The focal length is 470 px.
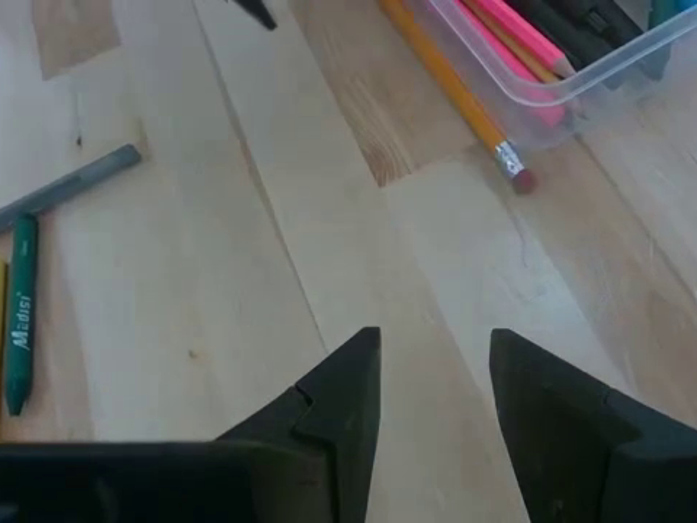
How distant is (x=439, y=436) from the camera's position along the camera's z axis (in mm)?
155

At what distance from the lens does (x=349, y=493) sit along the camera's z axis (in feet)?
0.227

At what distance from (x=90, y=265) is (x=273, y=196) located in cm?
8.6

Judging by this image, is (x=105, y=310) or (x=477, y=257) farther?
(x=105, y=310)

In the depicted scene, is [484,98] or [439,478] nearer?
[439,478]

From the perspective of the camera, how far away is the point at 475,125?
0.616ft

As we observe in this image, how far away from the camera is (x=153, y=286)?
20.4 centimetres

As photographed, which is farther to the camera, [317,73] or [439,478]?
[317,73]

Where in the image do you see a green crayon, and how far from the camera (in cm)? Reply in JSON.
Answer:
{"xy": [21, 308], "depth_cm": 21.1}

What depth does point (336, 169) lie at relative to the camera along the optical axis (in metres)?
0.200

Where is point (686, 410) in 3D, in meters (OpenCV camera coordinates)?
(0.106, 0.047, 0.138)

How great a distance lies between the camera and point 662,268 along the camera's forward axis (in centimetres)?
15.3

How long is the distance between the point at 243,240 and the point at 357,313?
0.059 meters

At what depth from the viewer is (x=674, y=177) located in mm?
162

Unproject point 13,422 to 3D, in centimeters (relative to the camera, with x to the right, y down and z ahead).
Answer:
(-13.2, 6.4, 19.9)

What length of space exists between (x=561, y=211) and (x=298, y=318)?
0.107 metres

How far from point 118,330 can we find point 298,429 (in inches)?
6.45

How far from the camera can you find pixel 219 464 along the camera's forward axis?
3.6cm
